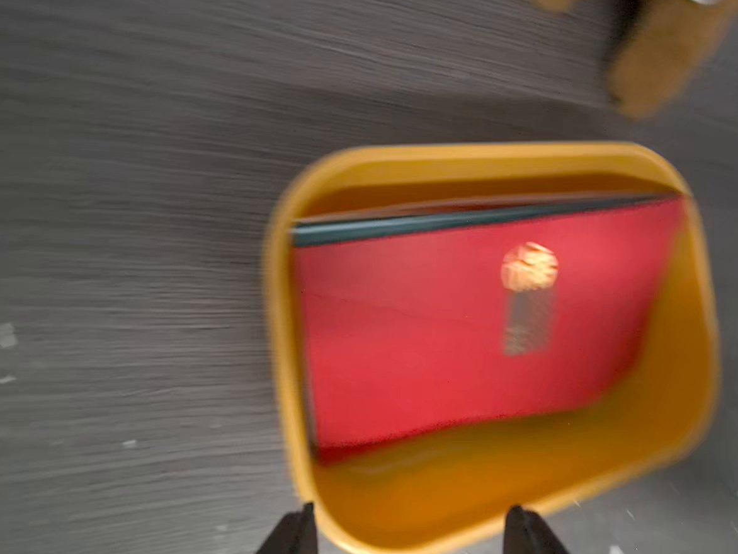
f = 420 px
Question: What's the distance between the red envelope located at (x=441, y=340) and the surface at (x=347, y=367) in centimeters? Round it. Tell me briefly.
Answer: Looks like 5 centimeters.

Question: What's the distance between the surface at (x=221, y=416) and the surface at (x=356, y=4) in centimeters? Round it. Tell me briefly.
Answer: Looks like 23 centimeters.

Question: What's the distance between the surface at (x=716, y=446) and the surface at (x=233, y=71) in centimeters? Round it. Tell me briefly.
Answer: Looks like 42 centimeters.

